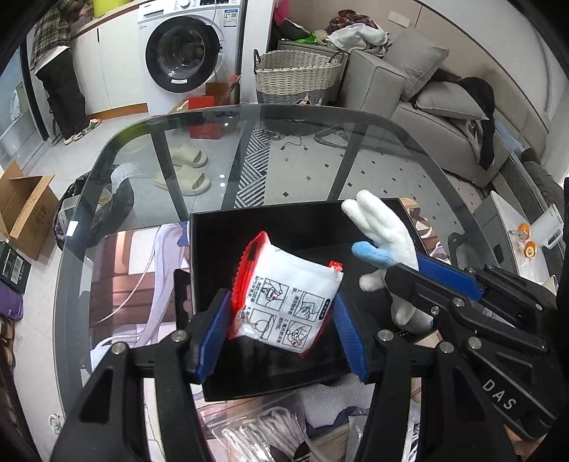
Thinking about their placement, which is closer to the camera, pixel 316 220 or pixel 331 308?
pixel 331 308

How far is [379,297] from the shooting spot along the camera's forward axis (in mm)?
197

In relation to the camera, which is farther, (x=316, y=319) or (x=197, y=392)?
(x=197, y=392)

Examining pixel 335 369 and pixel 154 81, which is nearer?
pixel 335 369

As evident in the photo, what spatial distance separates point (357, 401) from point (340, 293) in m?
0.11

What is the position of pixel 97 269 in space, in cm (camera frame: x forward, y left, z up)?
(17.0, 20.0, -3.6)

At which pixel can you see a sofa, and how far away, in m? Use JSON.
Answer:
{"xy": [411, 129], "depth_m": 0.963}

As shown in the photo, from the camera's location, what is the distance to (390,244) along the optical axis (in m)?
0.12

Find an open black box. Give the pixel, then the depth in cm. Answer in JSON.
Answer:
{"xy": [249, 227], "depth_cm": 16.2}

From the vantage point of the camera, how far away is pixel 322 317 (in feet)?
0.35

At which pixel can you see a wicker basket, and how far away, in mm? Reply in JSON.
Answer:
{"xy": [295, 75], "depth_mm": 754}

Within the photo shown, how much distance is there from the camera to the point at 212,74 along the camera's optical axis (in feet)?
2.93

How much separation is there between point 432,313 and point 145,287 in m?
0.22

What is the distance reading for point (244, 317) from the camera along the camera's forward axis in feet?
0.34

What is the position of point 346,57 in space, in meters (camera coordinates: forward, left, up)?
(0.947, -0.381, 1.082)

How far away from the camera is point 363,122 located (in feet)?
1.48

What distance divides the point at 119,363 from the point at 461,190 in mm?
1789

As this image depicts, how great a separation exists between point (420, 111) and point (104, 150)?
137.7 cm

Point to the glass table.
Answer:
[390,160]

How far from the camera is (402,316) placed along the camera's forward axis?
118mm

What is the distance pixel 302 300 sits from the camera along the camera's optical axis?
10.5 centimetres
